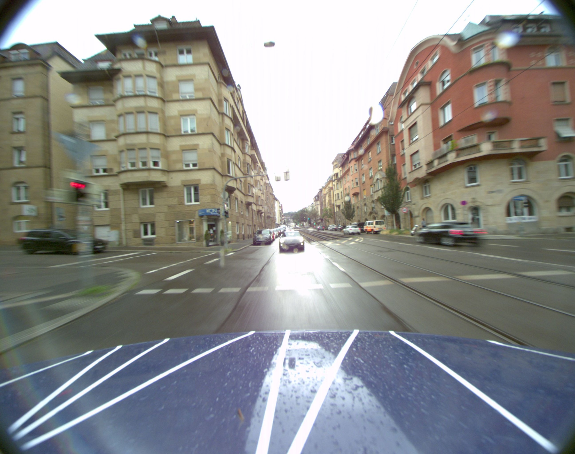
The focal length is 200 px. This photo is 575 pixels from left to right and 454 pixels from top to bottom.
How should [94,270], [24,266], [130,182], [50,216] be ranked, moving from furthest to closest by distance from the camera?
[50,216], [130,182], [24,266], [94,270]

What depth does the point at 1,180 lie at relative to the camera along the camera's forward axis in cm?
1857

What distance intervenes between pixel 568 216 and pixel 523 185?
198 inches

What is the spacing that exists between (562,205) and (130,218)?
38894mm

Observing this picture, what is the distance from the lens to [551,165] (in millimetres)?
17865

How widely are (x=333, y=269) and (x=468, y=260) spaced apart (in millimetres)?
5361

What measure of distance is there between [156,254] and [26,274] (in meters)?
6.82

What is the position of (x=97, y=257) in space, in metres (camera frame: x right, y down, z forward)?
(-12.27, 1.79, 12.96)

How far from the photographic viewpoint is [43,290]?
18.4 feet

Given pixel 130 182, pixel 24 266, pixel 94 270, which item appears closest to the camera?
pixel 94 270

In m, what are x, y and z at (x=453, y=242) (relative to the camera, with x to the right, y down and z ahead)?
(9.03, 0.72, 11.02)

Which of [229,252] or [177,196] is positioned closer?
[229,252]

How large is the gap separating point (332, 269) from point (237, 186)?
21.2m

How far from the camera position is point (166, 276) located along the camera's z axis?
749 centimetres

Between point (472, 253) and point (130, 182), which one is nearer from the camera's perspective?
point (472, 253)

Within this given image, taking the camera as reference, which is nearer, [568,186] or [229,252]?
[229,252]

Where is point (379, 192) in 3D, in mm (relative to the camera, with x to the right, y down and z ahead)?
(15886, -6436, 35171)

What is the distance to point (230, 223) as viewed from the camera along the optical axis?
2295 cm

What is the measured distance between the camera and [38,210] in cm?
1845

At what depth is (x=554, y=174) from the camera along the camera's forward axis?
58.7 feet

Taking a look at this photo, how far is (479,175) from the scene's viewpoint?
60.3ft

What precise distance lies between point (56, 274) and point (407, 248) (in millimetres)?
17114

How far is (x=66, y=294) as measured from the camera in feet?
17.6
